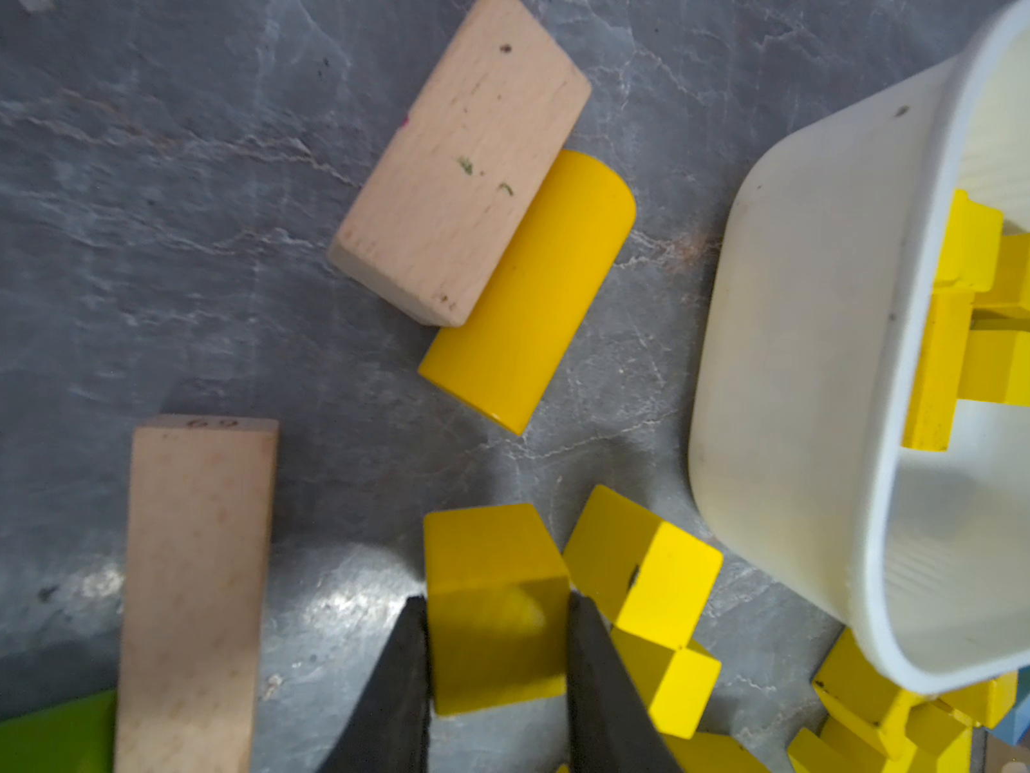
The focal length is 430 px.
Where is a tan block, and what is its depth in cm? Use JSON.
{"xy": [458, 167], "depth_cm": 8.6}
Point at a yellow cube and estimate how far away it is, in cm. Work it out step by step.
Position in the image: (488, 556)
Opposite edges: (427, 615), (566, 603)
Size in the image = √((566 − 427)² + (615 − 603)²) = 140 px
Actual size ≈ 2.8 cm
Depth = focal length × actual size ÷ size in the image = 430 × 2.8 ÷ 140 = 8.6 cm
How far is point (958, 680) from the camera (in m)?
0.117
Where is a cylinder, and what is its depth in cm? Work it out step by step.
Position in the image: (533, 294)
Opposite edges: (469, 404), (604, 164)
Size in the image = √((604 − 469)² + (404 − 164)²) = 275 px
Actual size ≈ 6.0 cm
Depth = focal length × actual size ÷ size in the image = 430 × 6.0 ÷ 275 = 9.4 cm
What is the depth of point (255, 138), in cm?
9.6
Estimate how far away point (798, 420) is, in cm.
11.5
